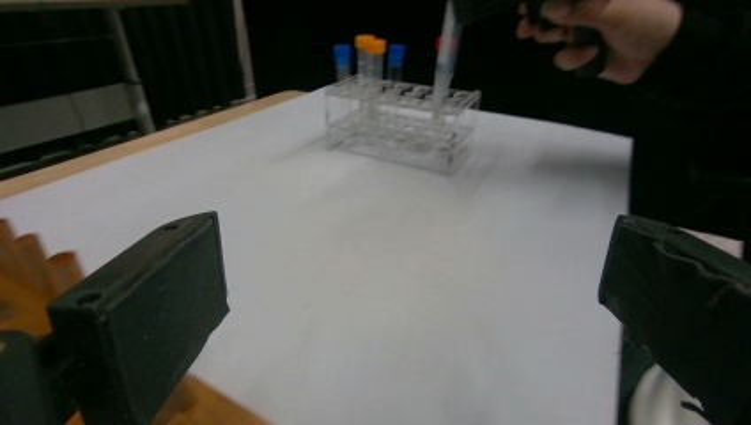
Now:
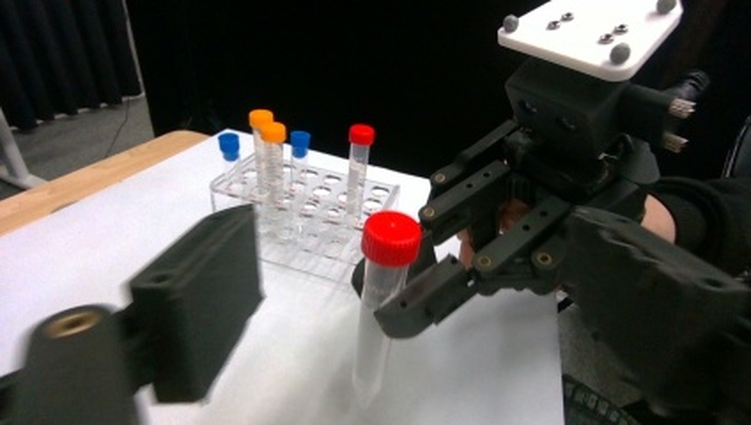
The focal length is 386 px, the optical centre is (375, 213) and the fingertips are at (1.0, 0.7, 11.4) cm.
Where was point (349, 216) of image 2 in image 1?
[435, 112]
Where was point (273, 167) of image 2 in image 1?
[374, 75]
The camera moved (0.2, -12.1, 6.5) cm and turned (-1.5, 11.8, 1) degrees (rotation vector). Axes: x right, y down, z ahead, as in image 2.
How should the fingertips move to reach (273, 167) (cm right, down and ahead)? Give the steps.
Same point in image 1: (374, 75)
Lens distortion: small
With the camera's turn undone = (374, 75) rotated by (1.5, -11.8, -1) degrees = (290, 61)
Parallax in y = 61 - 167 = -106 px
Pixels from centre = 61 - 213 = -152 px
Depth = (focal length * move down - pixels from centre * move ahead) / parallax = (386 * (-12.1) - (-152) * 6.5) / (-106) = (-4670.6 - (-988)) / (-106) = -3682.6 / (-106) = 34.7 cm
Right of the camera = (x - centre x) * depth / focal length = (273 - 375) * 34.7 / 386 = -9.2 cm
Down from the camera = (y - centre y) * depth / focal length = (167 - 213) * 34.7 / 386 = -4.1 cm
Offset = (right, down, depth) - fingertips = (-9.2, -4.1, 34.7) - (1.0, 0.7, 11.4) = (-10.2, -4.8, 23.3) cm
Between the fingers? no
